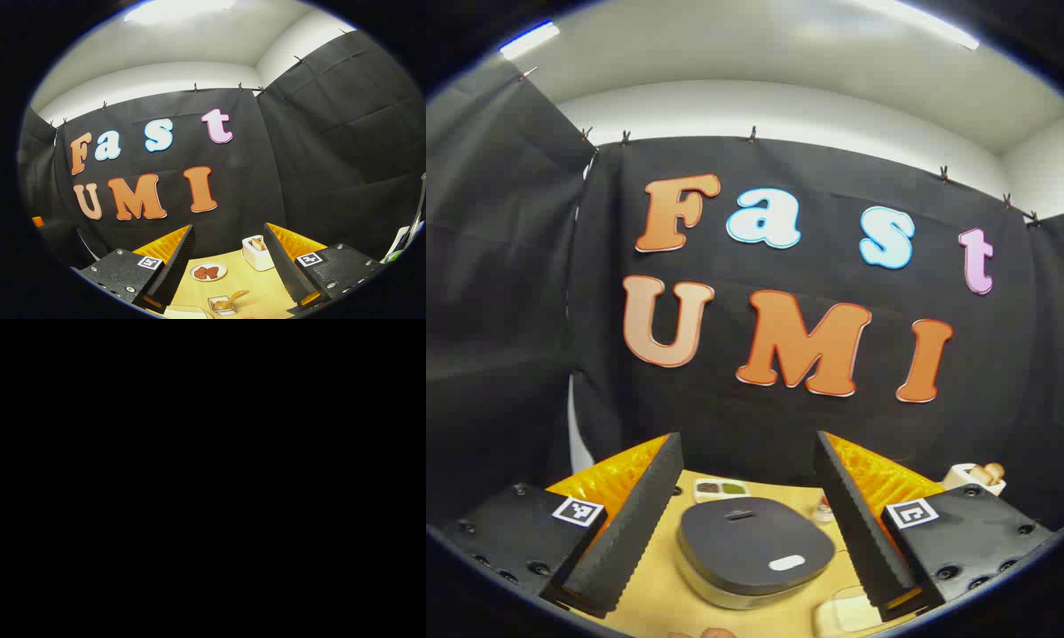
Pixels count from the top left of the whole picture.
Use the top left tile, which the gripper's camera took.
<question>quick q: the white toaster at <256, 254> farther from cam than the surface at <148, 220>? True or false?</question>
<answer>false</answer>
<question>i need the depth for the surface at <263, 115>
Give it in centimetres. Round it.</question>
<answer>It's 107 cm away.</answer>
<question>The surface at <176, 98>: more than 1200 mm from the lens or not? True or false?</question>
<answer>false</answer>
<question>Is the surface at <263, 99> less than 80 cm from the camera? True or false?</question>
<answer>false</answer>
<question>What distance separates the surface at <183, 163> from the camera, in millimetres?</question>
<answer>Looks like 855 mm.</answer>
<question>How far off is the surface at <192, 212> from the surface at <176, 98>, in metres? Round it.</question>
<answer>It's about 0.90 m.</answer>
